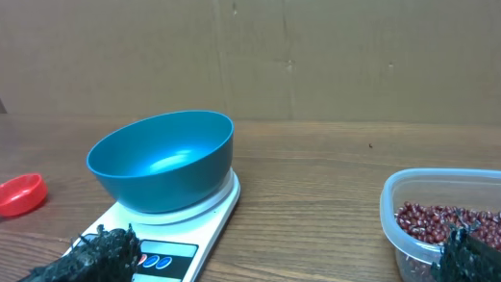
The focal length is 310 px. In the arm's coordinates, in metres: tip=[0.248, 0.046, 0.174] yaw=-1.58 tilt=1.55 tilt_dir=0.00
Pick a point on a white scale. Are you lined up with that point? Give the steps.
White scale: at (177, 234)
Spot straight below the gripper: below the image
Error right in the image ≈ -0.140 m
Error up in the image ≈ 0.183 m
Image right, in the arm's axes = (cos(yaw), sin(yaw)) = (cos(-1.58), sin(-1.58)) = (-0.009, -1.000)
Image up, in the arm's axes = (-sin(yaw), cos(yaw)) = (1.000, -0.009)
Move = error right × image right + error up × image up = -0.140 × (-0.009, -1.000) + 0.183 × (1.000, -0.009) = (0.184, 0.138) m
New position = tip + move = (0.248, 0.046) + (0.184, 0.138) = (0.432, 0.184) m
Distance to move = √(0.184² + 0.138²) = 0.230 m
Lined up (within 0.02 m)? 0.230 ≥ 0.02, so no
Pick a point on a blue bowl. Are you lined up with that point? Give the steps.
Blue bowl: at (158, 163)
Spot straight below the gripper: below the image
Error right in the image ≈ -0.202 m
Error up in the image ≈ 0.298 m
Image right, in the arm's axes = (cos(yaw), sin(yaw)) = (cos(-1.58), sin(-1.58)) = (-0.009, -1.000)
Image up, in the arm's axes = (-sin(yaw), cos(yaw)) = (1.000, -0.009)
Move = error right × image right + error up × image up = -0.202 × (-0.009, -1.000) + 0.298 × (1.000, -0.009) = (0.300, 0.199) m
New position = tip + move = (0.248, 0.046) + (0.300, 0.199) = (0.548, 0.245) m
Distance to move = √(0.300² + 0.199²) = 0.360 m
Lined up (within 0.02 m)? 0.360 ≥ 0.02, so no
